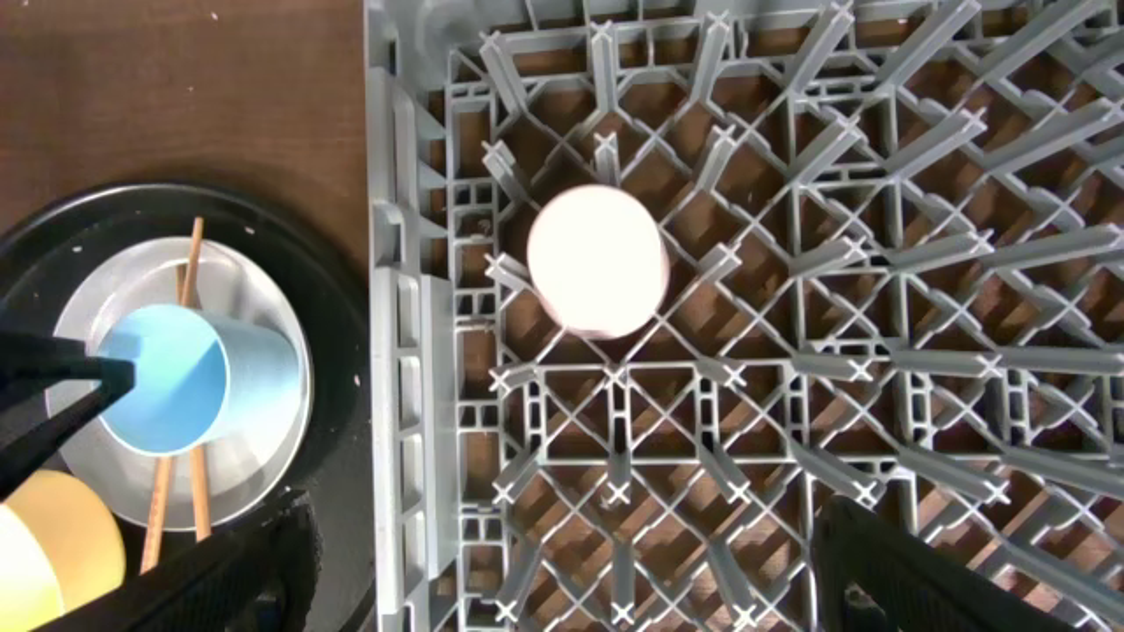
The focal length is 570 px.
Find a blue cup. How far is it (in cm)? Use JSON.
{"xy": [158, 418], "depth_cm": 30.0}
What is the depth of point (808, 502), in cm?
31.5
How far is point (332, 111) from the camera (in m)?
0.38
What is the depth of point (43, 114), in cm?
40.7
